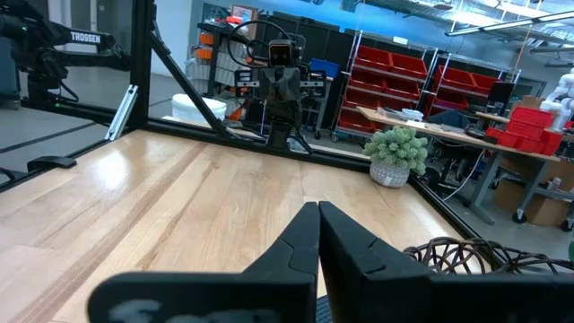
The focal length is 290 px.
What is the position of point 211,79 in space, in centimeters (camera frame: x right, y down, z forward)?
(-68.6, -74.5, 257.7)

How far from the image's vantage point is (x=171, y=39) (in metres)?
4.046

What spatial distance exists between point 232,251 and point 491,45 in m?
5.474

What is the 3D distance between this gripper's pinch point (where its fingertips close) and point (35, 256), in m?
0.334

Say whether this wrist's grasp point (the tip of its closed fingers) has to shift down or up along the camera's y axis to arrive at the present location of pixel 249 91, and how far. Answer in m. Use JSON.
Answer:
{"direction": "up", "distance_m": 0.164}

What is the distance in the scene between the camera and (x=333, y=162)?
2.482 feet

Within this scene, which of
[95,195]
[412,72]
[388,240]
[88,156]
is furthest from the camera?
[412,72]

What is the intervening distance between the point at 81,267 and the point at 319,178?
0.467 m

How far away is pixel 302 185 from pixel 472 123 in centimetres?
327.2

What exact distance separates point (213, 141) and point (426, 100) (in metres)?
3.952

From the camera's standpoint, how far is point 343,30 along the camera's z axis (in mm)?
4230

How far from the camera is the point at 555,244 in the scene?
252.8 cm

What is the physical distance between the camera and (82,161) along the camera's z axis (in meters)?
0.504

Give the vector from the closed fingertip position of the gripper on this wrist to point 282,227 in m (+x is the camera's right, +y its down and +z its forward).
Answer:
(-0.019, 0.079, 0.330)

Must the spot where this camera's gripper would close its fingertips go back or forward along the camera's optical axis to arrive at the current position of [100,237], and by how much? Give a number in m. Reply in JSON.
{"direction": "forward", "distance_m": 0.229}

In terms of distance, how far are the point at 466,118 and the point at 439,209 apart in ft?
9.688

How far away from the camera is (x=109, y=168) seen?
1.650ft

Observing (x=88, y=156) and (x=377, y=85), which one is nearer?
(x=88, y=156)

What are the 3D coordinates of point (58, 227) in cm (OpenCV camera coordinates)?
(-27.1, 7.6, 33.9)

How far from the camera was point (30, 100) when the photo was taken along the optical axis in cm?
69.6

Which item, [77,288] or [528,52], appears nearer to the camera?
[77,288]

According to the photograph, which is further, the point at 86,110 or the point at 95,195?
the point at 86,110

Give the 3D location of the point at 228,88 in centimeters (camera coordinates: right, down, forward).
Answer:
(-58.1, -72.3, 280.5)

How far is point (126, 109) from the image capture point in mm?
659

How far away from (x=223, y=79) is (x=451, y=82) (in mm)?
3053

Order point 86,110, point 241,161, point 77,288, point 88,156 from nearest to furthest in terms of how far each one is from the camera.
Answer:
point 77,288
point 88,156
point 241,161
point 86,110

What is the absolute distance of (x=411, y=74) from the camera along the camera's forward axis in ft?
12.517
